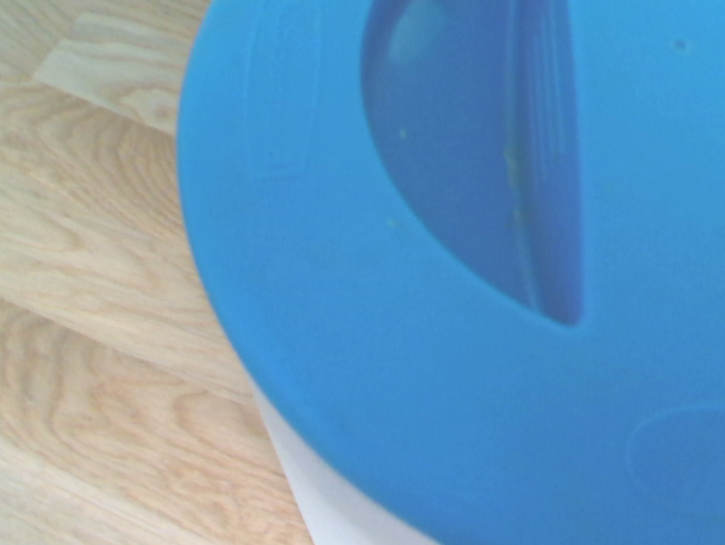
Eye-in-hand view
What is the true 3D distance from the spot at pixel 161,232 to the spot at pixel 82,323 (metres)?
0.050

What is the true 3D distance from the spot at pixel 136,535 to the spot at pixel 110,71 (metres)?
0.213

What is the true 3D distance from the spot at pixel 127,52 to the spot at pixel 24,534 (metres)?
0.221

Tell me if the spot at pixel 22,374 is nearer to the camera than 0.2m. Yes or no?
No.

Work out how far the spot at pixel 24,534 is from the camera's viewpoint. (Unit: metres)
0.315

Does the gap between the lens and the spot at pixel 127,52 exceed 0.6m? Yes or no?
No.

